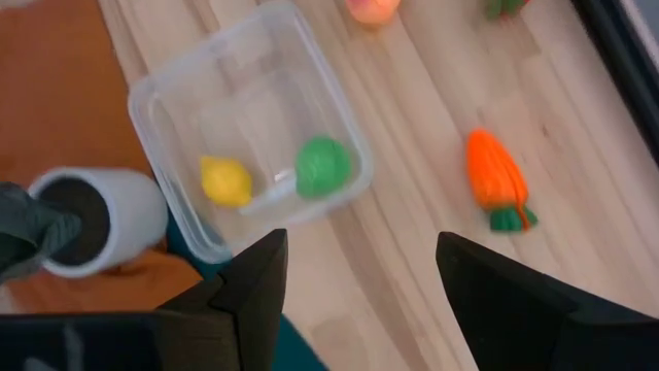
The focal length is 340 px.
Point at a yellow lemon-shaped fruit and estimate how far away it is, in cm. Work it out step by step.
Position in the image: (224, 175)
Edges: (202, 181), (251, 181)
Span in the image = 251 - 202 = 49 px
True span ≈ 4.3 cm
Distance = focal length · true span / span in the image = 340 · 4.3 / 49 = 29.8 cm
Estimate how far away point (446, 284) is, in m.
0.101
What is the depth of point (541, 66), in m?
0.295
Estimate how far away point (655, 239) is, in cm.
28.1
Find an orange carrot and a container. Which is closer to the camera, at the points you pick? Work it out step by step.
Orange carrot: at (499, 189), depth ≈ 27.0 cm
Container: at (239, 101), depth ≈ 34.2 cm
Comparison: 27.0 < 34.2
Closer: orange carrot
